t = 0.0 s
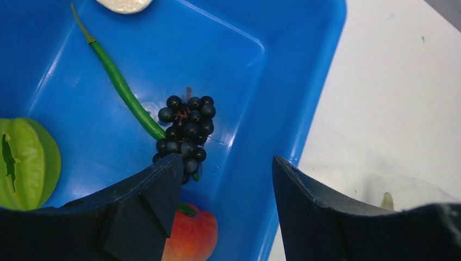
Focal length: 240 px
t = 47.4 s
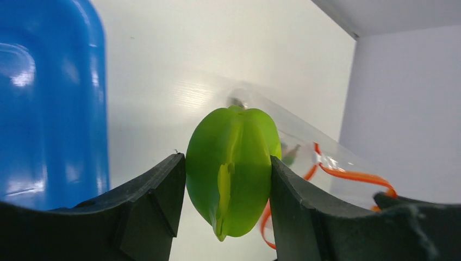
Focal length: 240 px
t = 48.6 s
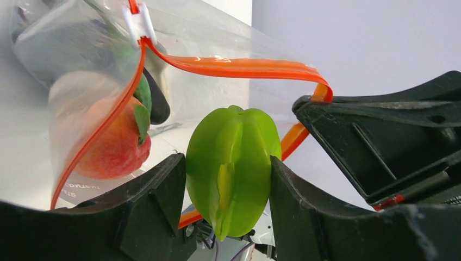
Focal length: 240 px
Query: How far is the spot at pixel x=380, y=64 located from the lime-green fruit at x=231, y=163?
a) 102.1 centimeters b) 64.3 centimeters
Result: b
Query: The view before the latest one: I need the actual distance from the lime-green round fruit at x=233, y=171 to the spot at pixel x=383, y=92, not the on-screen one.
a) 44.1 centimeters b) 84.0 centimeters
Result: b
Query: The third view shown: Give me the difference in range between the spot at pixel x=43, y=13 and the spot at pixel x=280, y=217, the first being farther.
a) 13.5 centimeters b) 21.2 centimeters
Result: a
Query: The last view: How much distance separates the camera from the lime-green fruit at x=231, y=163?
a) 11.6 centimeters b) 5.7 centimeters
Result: a
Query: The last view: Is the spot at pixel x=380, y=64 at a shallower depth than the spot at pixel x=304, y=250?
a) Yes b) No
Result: b
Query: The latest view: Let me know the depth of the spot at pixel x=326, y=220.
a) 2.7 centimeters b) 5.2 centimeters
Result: b
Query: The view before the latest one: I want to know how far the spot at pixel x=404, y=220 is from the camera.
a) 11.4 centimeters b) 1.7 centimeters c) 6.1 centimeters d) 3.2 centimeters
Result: d
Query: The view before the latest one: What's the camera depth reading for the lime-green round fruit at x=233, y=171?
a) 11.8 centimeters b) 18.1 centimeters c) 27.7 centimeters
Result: a
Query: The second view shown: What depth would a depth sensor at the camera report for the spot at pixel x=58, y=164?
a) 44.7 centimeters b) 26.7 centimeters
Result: b
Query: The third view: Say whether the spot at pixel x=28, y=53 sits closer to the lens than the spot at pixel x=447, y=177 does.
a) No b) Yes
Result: a
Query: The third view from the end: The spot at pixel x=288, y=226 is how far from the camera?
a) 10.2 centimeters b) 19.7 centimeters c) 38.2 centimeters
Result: a
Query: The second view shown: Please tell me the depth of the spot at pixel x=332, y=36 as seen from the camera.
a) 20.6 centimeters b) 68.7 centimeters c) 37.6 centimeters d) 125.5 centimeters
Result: b
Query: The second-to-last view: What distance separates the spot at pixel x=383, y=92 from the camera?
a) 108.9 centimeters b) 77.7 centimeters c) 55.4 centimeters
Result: b
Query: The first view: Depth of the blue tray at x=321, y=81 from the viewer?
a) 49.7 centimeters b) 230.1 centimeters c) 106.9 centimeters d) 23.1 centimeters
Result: d
